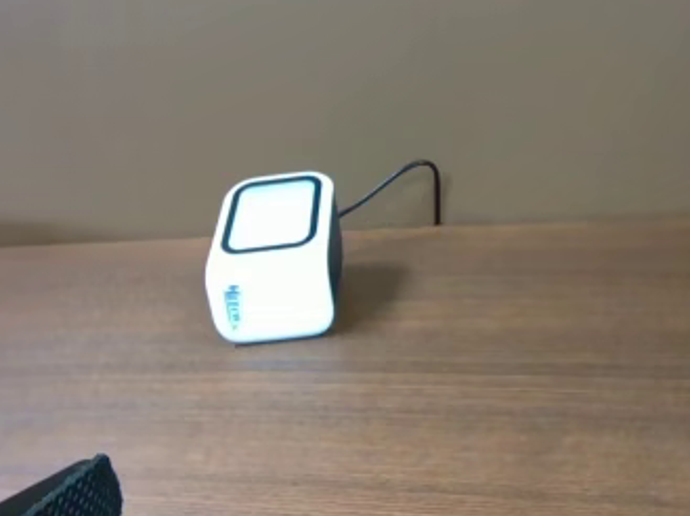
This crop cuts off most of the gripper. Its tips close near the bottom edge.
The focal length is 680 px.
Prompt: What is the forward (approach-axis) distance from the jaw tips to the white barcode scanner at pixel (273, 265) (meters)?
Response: 0.358

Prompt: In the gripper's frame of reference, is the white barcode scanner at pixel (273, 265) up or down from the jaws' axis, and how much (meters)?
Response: 0.140 down

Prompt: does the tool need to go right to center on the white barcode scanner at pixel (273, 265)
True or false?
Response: false

